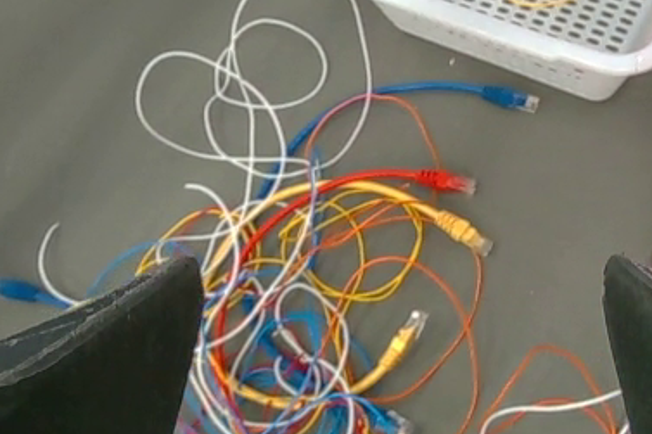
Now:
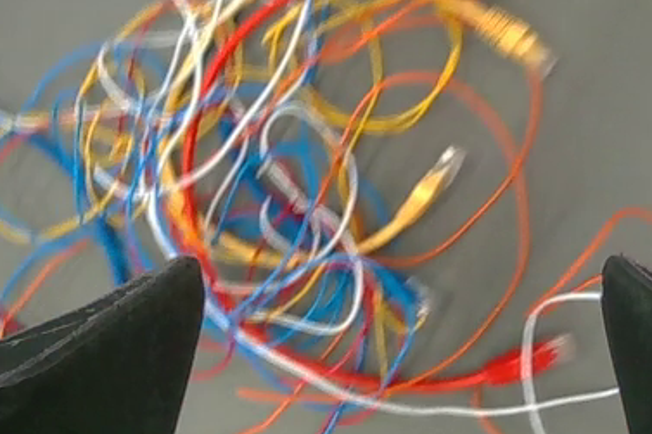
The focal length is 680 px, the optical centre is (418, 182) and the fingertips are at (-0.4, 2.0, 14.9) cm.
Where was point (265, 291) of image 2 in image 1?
[277, 427]
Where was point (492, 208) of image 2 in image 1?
[450, 357]
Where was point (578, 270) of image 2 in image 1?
[518, 397]
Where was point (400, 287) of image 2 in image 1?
[383, 417]
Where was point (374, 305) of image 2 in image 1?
out of view
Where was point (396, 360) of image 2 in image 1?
out of view
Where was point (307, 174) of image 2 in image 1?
[311, 335]
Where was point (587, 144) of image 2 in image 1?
[517, 305]
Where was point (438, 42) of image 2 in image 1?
[405, 234]
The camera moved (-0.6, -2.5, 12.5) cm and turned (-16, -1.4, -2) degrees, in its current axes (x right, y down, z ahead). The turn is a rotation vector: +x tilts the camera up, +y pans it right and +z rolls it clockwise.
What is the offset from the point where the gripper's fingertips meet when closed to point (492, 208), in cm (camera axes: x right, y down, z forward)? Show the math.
Match in image 1: (450, 357)
Lens distortion: small
Without the rotation = (450, 357) rotated by (16, 1.4, 2) degrees = (463, 165)
Disparity in y = 165 - 208 = -43 px
Pixels from centre = 165 - 182 = -17 px
Depth = (focal length * move down - pixels from centre * move ahead) / disparity = (680 * (-2.5) - (-17) * 12.5) / (-43) = (-1700 - (-212.5)) / (-43) = -1487.5 / (-43) = 34.6 cm
Right of the camera = (x - centre x) * depth / focal length = (492 - 418) * 34.6 / 680 = 3.8 cm
Down from the camera = (y - centre y) * depth / focal length = (208 - 182) * 34.6 / 680 = 1.3 cm
Offset = (right, down, depth) - fingertips = (3.8, 1.3, 34.6) - (-0.4, 2.0, 14.9) = (4.2, -0.7, 19.7) cm
Would closing now pinch that exact spot? no
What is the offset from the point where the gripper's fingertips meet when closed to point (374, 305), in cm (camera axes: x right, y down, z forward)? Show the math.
Match in image 1: out of view, so can't triangulate
Estimated depth ≈ 33.6 cm
Right of the camera = (x - centre x) * depth / focal length = (374 - 418) * 33.6 / 680 = -2.2 cm
Down from the camera = (y - centre y) * depth / focal length = (305 - 182) * 33.6 / 680 = 6.1 cm
Offset = (right, down, depth) - fingertips = (-2.2, 6.1, 33.6) - (-0.4, 2.0, 14.9) = (-1.8, 4.1, 18.7) cm
Would closing now pinch that exact spot? no
